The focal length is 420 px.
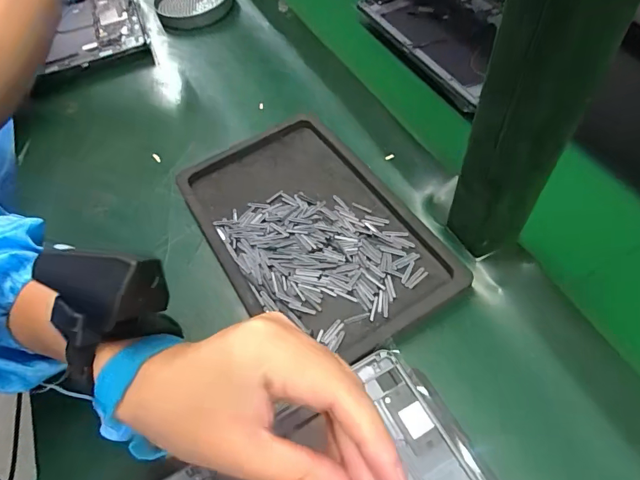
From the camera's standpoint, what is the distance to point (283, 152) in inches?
16.81

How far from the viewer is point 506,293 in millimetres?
319

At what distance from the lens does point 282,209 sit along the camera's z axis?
1.244ft

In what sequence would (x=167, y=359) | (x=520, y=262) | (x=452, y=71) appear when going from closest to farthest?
1. (x=167, y=359)
2. (x=520, y=262)
3. (x=452, y=71)

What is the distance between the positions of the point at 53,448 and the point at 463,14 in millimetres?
602

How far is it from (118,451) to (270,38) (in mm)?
494

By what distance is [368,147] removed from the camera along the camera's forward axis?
428 millimetres

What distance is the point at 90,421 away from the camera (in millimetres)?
294

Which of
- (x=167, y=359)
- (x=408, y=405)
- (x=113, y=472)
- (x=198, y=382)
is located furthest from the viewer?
(x=113, y=472)

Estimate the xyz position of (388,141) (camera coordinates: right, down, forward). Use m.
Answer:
(0.069, -0.098, 0.420)

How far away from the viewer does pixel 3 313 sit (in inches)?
10.24

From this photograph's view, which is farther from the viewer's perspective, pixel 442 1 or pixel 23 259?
pixel 442 1

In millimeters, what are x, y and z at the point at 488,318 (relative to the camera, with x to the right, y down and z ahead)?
(123, 57, 309)

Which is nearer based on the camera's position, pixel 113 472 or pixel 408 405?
pixel 408 405

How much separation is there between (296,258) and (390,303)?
0.085 metres

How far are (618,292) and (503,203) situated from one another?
0.146m

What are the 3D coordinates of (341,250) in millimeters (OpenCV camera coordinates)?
(18, 8, 345)

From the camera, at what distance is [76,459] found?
11.16 inches

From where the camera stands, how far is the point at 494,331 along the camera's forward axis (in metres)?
0.303

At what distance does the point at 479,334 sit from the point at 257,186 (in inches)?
9.25

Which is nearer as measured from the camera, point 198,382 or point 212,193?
point 198,382

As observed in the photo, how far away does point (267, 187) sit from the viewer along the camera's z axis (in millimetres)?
402

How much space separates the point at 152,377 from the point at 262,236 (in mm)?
179
